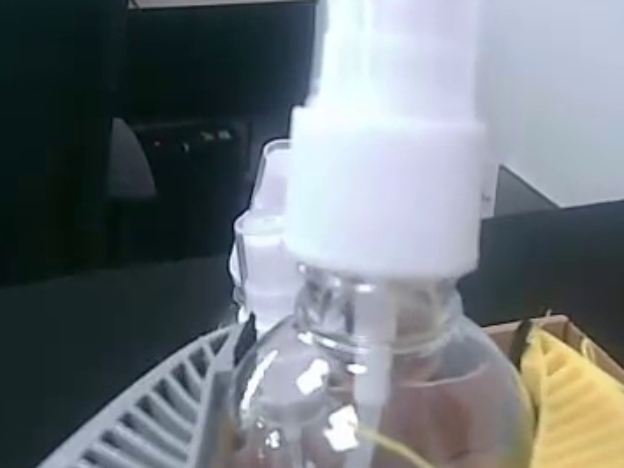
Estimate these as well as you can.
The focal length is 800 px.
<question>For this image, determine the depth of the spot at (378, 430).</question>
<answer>Approx. 9.8 centimetres.</answer>
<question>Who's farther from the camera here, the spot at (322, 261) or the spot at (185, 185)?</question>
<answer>The spot at (185, 185).</answer>
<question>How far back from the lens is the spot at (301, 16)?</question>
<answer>Approx. 151.6 centimetres.</answer>
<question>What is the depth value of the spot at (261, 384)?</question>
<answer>Approx. 10.8 centimetres.</answer>
